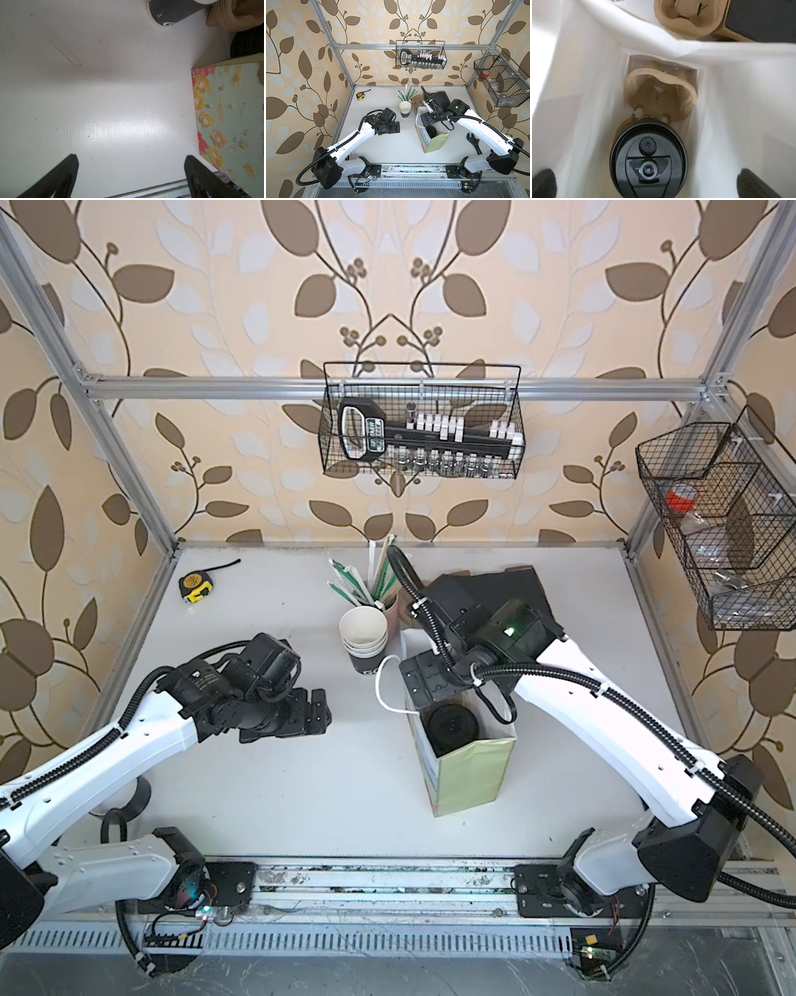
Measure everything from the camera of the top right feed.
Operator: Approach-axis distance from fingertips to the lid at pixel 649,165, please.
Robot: 5.7 centimetres.
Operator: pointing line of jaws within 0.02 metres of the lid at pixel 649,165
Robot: No.
